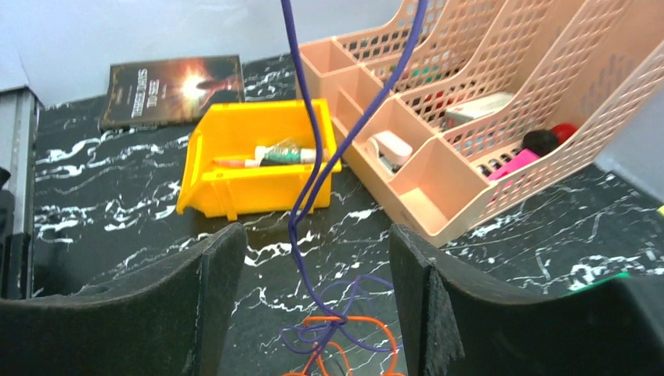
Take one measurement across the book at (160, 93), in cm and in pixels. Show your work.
True size ≈ 20.6 cm
Opposite edges: (106, 98), (243, 86)
Size in pixels = √((243 − 106)² + (98 − 86)²) = 138 px
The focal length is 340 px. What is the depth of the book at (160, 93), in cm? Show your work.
Depth = focal length × true size / size in pixels = 340 × 20.6 / 138 = 50.8 cm
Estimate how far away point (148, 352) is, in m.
0.069
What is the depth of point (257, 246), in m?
0.378
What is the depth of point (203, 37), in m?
0.589
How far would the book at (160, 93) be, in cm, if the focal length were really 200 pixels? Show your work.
Depth = focal length × true size / size in pixels = 200 × 20.6 / 138 = 29.9 cm
